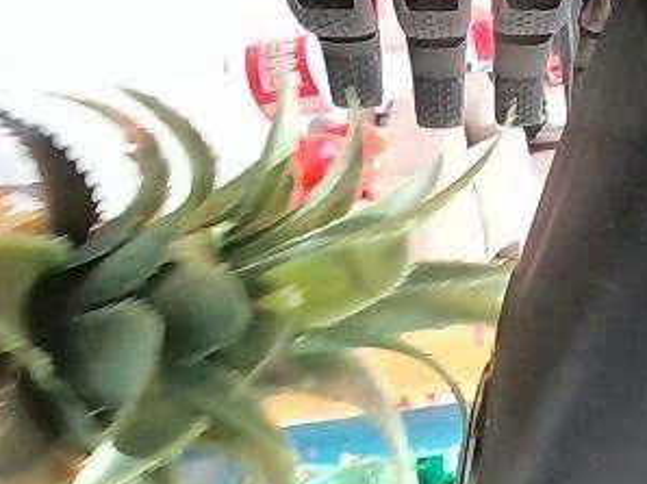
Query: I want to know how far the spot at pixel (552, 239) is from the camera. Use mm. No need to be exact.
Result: about 65 mm
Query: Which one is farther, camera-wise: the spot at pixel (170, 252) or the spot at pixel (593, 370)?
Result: the spot at pixel (170, 252)
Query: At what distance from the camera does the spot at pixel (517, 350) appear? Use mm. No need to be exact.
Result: about 76 mm
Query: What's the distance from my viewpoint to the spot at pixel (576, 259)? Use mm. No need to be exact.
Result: about 61 mm
